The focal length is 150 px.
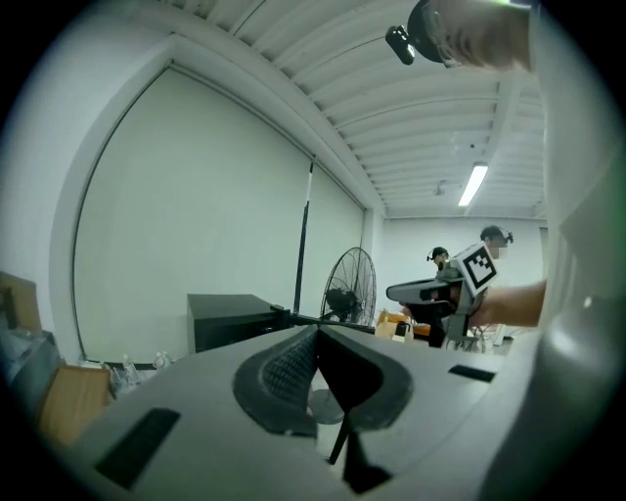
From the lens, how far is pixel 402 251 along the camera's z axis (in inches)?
128.15

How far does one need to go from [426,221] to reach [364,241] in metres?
1.81

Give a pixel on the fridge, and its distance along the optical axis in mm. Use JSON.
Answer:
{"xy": [230, 318], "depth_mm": 473}

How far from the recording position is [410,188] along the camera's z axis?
249.3 cm

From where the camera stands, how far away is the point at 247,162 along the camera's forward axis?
3.528ft

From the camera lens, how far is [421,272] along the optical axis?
2927 millimetres

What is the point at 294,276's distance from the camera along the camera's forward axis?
5.005 ft

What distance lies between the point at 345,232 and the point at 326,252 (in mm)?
690

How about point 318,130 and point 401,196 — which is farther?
point 401,196

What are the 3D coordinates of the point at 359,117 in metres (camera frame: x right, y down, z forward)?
(0.532, -1.547, 1.348)

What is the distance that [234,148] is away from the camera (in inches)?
38.01

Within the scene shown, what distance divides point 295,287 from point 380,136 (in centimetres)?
215.3

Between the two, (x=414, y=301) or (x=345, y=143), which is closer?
(x=414, y=301)

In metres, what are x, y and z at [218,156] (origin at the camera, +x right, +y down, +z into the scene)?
(-0.712, -0.701, 0.881)

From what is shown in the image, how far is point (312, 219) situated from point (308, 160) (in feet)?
2.49

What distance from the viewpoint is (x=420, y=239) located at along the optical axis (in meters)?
3.10

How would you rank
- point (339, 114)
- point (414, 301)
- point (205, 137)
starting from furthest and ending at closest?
1. point (339, 114)
2. point (205, 137)
3. point (414, 301)

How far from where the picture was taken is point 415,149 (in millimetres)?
1581
